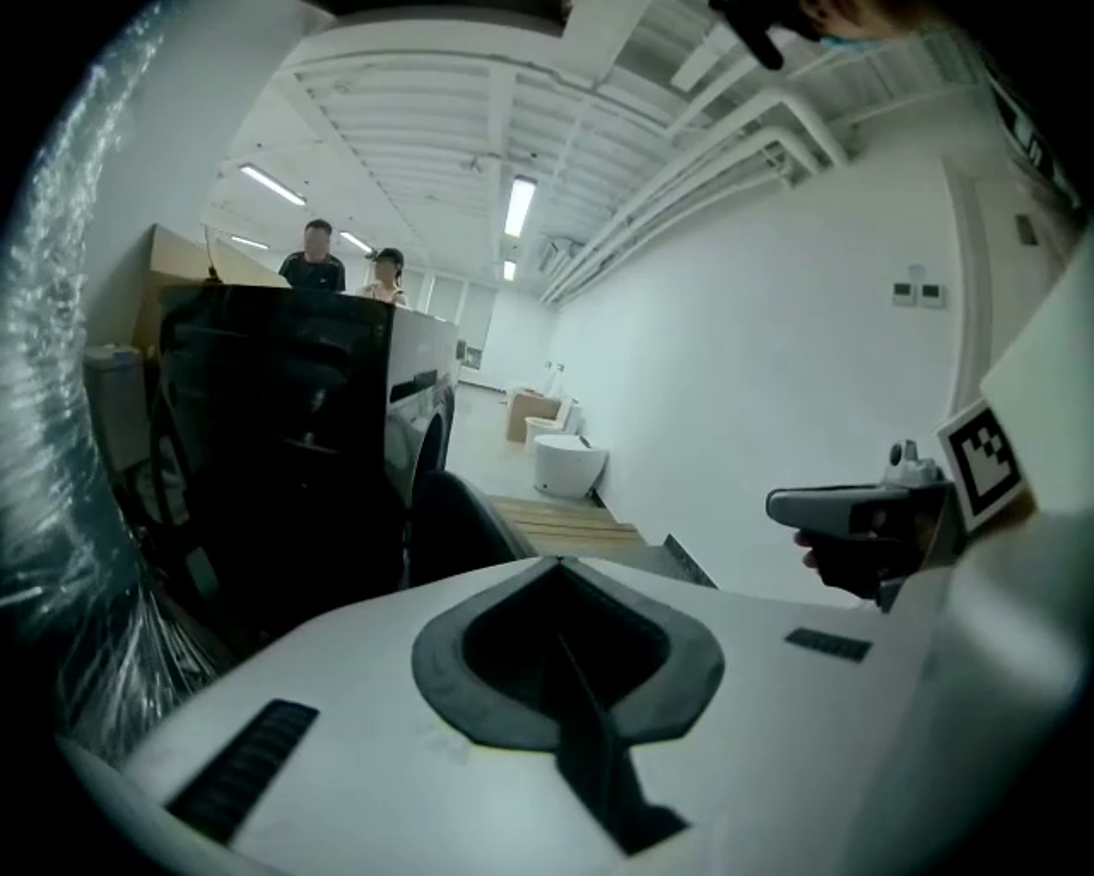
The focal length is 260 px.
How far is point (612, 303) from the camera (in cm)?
279.0
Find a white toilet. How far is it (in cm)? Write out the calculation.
Position in the image: (563, 461)
Opposite edges: (536, 463), (602, 471)
Size in pixels = sqrt((602 - 536)^2 + (471 - 463)^2) = 66 px
Actual size: about 58.3 cm
Distance from the camera = focal length * actual size / size in pixels = 260 * 58.3 / 66 = 229.7 cm
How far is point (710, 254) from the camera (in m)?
1.391
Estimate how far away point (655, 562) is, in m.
1.248
